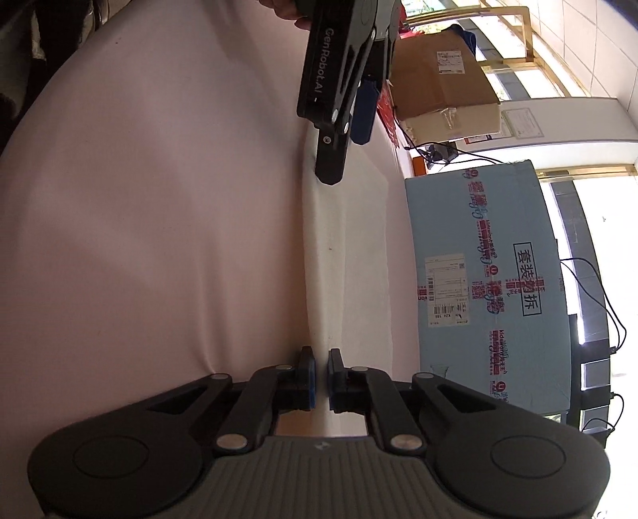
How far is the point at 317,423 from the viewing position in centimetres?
13.8

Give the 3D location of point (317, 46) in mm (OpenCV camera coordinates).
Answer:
(-1, -108, 104)

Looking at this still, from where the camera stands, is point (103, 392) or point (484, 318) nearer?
point (103, 392)

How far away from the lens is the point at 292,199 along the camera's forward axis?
176 mm

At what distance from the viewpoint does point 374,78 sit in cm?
18.2

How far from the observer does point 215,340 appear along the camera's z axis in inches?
4.42

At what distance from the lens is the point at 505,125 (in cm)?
164.8

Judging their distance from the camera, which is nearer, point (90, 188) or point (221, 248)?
point (90, 188)

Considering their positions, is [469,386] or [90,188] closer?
[90,188]

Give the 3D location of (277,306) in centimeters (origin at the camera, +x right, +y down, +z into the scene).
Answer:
(-2.2, 1.2, 15.2)

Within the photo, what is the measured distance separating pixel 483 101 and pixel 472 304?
0.53 meters

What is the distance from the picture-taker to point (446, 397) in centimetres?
7.9

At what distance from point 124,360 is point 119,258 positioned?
3.2cm

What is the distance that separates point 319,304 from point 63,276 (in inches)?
5.22

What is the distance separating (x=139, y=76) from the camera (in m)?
0.08

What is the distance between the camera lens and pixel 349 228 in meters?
0.24

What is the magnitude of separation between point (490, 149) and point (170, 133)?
2192 millimetres

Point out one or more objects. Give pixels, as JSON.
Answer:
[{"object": "bag", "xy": [343, 260]}]
